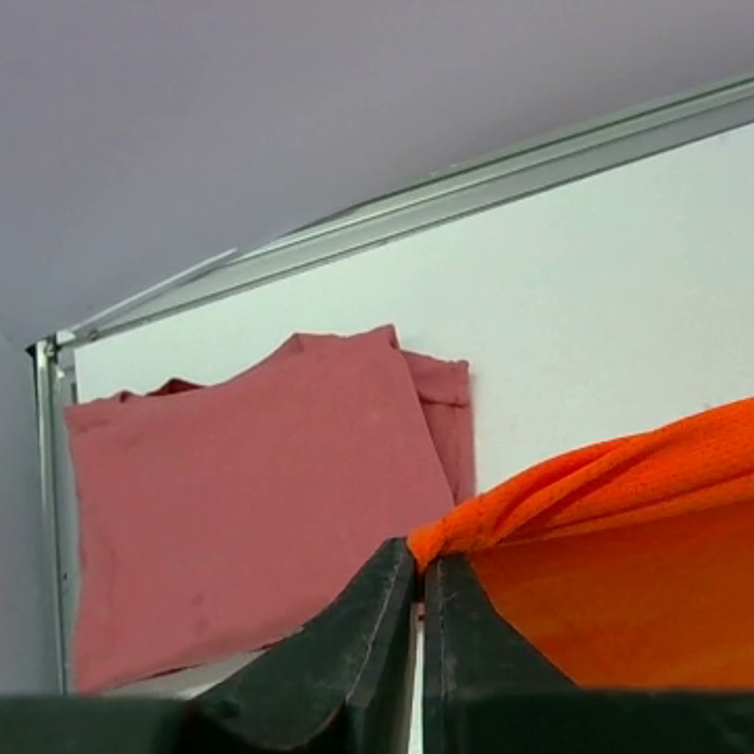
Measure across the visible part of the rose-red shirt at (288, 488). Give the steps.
True size ~ 29.6 cm
Opposite edges: (80, 545), (472, 438)
Size in pixels = sqrt((472 - 80)**2 + (545 - 438)**2) = 406 px
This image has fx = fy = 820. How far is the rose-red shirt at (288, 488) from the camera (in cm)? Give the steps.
Distance from the camera = focal length * true size / size in pixels = 820 * 29.6 / 406 = 59.8 cm
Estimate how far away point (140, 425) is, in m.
0.618
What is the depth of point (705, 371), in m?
0.610
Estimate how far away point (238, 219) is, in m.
0.706
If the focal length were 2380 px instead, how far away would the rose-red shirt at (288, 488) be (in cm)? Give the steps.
Distance from the camera = focal length * true size / size in pixels = 2380 * 29.6 / 406 = 173.5 cm
